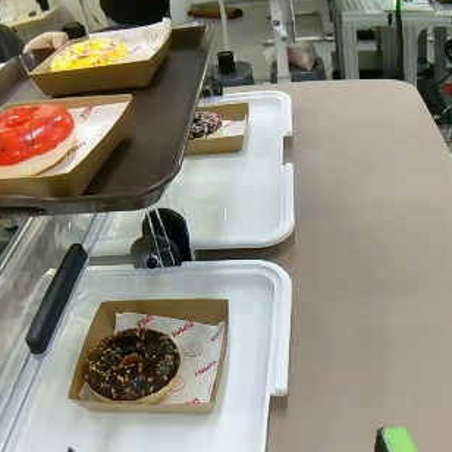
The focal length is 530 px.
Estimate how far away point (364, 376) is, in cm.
48.7
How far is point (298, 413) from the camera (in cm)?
47.3
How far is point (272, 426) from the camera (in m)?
0.467
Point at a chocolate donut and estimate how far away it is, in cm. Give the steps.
Pixel: (131, 364)
Endpoints: (84, 364), (179, 364)
Size in the image = 179 - 84 = 95 px
Physical size ≈ 9.3 cm
Depth = focal length × physical size / size in the image = 530 × 9.3 / 95 = 51.9 cm
